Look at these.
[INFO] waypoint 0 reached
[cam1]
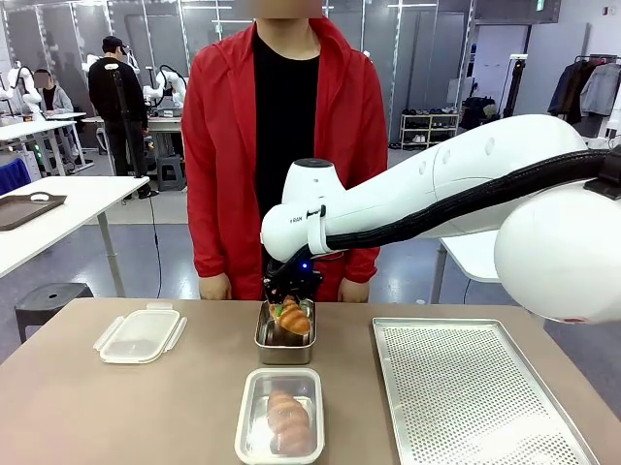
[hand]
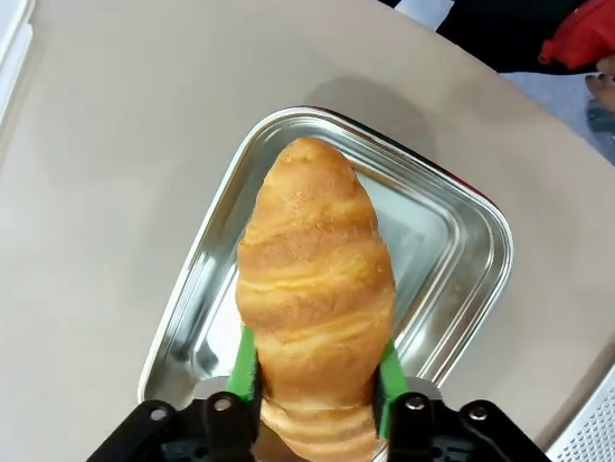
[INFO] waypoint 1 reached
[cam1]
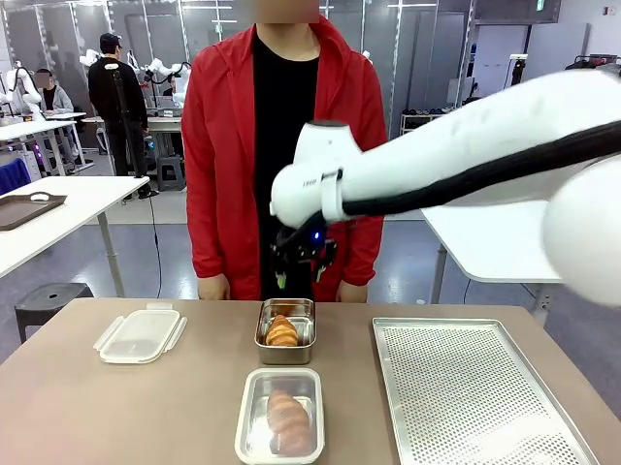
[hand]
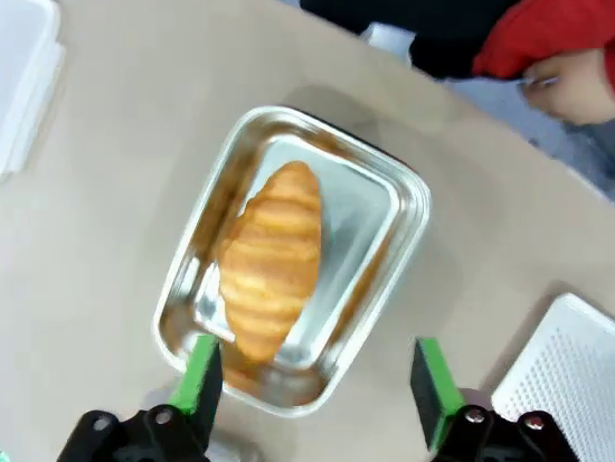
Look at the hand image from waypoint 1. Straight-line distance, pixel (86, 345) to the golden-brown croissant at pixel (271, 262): 8.3 inches.
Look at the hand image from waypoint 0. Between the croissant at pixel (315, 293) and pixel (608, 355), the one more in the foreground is the croissant at pixel (315, 293).
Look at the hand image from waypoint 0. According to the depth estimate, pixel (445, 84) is 7.8 inches from the camera.
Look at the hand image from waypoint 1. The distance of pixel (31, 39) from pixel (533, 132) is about 47.3 inches.
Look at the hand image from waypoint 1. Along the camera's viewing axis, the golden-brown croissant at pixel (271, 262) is 9.9 inches out.
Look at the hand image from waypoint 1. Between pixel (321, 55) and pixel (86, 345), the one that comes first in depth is pixel (321, 55).
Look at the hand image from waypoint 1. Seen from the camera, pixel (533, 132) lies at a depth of 41.2 inches.
